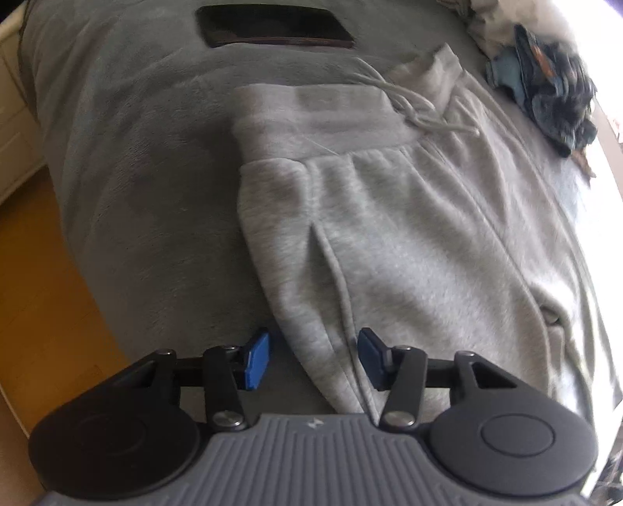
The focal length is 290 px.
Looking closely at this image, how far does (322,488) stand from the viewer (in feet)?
0.14

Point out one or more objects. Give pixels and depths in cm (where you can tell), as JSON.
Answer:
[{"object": "bed cover", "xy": [136, 174], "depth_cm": 16.5}, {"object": "grey sweatpants", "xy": [390, 234]}]

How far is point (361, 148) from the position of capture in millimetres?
181

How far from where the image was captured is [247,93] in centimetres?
15.7

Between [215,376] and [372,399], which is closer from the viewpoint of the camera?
[215,376]

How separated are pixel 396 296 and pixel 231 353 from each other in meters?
0.09

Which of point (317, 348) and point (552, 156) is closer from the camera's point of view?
point (317, 348)

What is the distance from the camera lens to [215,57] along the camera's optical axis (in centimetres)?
19.9

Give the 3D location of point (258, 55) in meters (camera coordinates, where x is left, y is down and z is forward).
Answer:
(0.050, -0.196, 0.213)

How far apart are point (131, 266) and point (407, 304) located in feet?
0.54

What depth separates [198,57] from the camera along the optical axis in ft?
0.64

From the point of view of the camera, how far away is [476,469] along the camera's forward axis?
0.04 meters

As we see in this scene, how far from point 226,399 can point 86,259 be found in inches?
6.02

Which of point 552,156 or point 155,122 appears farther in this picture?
point 552,156

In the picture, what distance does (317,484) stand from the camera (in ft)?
0.14

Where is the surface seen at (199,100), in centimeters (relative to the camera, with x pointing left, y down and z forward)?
(8.7, -13.1, 18.7)

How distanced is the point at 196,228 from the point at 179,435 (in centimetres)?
14.3

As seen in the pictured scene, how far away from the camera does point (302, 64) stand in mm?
227
